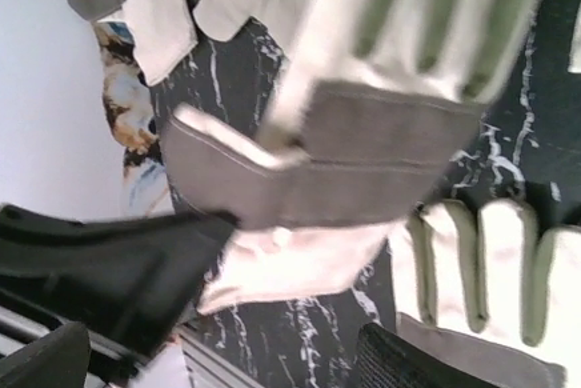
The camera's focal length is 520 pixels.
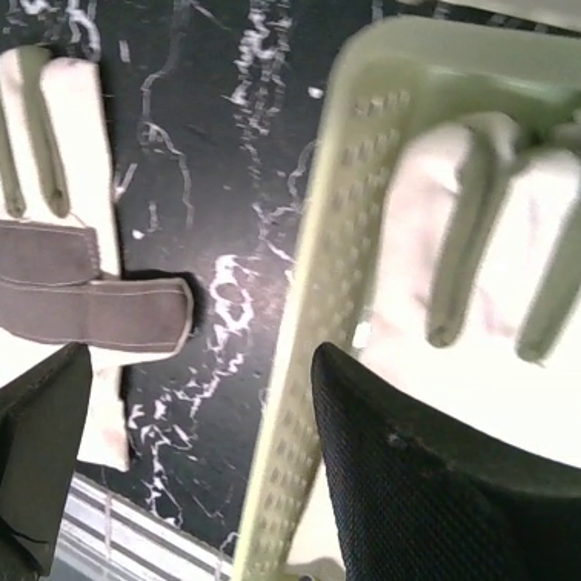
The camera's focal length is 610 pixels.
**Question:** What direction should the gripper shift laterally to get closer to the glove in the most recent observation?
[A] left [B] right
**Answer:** A

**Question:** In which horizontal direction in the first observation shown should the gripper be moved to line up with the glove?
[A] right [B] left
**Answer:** A

